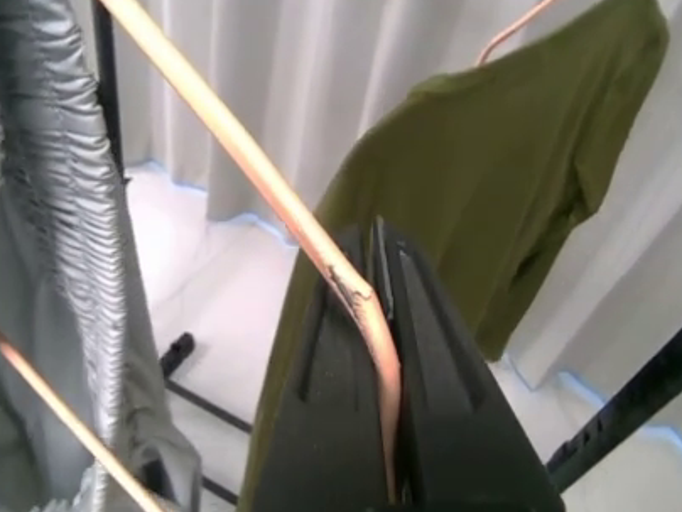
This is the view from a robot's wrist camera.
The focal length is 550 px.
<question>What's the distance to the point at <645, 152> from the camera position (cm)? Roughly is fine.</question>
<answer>101 cm</answer>
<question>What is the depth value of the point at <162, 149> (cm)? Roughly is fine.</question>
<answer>170 cm</answer>
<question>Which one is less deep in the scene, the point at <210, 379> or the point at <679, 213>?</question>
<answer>the point at <679, 213></answer>
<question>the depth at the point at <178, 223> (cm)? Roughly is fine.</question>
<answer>162 cm</answer>
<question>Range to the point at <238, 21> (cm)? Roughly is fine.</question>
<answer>126 cm</answer>
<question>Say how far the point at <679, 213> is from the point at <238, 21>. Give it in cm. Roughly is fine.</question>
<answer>102 cm</answer>
